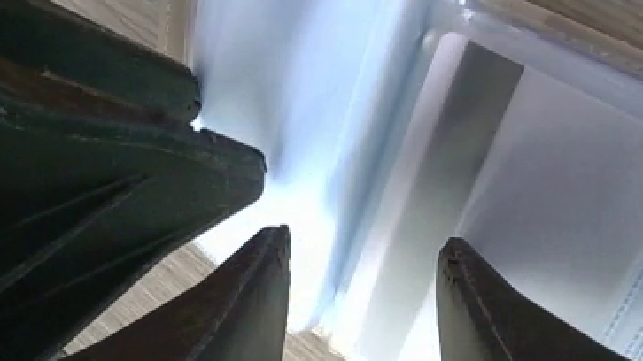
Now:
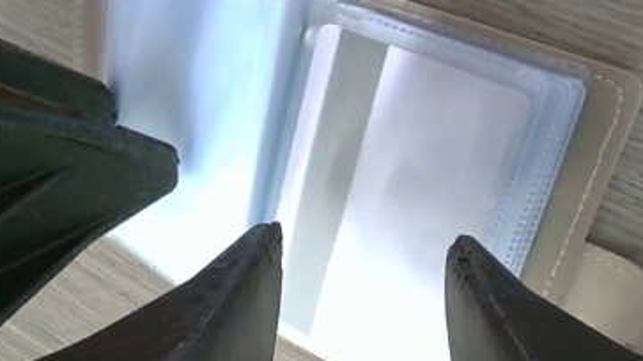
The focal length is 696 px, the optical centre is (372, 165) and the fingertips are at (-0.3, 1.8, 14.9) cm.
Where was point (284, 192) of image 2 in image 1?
[380, 215]
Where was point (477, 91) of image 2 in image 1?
[628, 132]
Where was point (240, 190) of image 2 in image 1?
[330, 205]
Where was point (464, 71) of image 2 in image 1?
[615, 107]
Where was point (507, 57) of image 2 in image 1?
out of view
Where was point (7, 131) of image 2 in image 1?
[79, 144]
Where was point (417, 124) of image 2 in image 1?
[547, 161]
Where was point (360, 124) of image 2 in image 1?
[479, 152]
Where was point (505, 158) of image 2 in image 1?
out of view
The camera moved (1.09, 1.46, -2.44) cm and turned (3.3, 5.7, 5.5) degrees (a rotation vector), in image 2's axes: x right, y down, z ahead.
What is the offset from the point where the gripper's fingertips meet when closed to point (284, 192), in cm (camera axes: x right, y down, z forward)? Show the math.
Same point in image 1: (380, 215)
Lens distortion: small
Corrected for the turn = (380, 215) rotated by (-3.3, -5.7, -5.5) degrees = (317, 258)
Disparity in y = 258 − 192 = 66 px
Pixels from centre = 258 − 165 = 93 px
Depth = (focal length × move down − pixels from centre × move ahead) ÷ disparity = (696 × 1.46 − 93 × (-2.44)) ÷ 66 = (1016.16 − (-226.92)) ÷ 66 = 1243.08 ÷ 66 = 18.8 cm
Right of the camera = (x − centre x) × depth ÷ focal length = (284 − 372) × 18.8 ÷ 696 = -2.4 cm
Down from the camera = (y − centre y) × depth ÷ focal length = (192 − 165) × 18.8 ÷ 696 = 0.7 cm
From the fingertips = (right, down, depth) − fingertips = (-2.4, 0.7, 18.8) − (-0.3, 1.8, 14.9) = (-2.1, -1.1, 3.9) cm
Would the fingertips close on that exact spot? no
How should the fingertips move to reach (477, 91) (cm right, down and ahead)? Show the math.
Same point in image 1: (628, 132)
Lens distortion: small
Corrected for the turn = (628, 132) rotated by (-3.3, -5.7, -5.5) degrees = (549, 152)
Disparity in x = 549 − 477 = 72 px
Pixels from centre = 549 − 372 = 177 px
Depth = (focal length × move right − pixels from centre × move ahead) ÷ disparity = (696 × 1.09 − 177 × (-2.44)) ÷ 72 = (758.64 − (-431.88)) ÷ 72 = 1190.52 ÷ 72 = 16.5 cm
Right of the camera = (x − centre x) × depth ÷ focal length = (477 − 372) × 16.5 ÷ 696 = 2.5 cm
Down from the camera = (y − centre y) × depth ÷ focal length = (91 − 165) × 16.5 ÷ 696 = -1.8 cm
From the fingertips = (right, down, depth) − fingertips = (2.5, -1.8, 16.5) − (-0.3, 1.8, 14.9) = (2.8, -3.6, 1.6) cm
Would the fingertips close on that exact spot? no
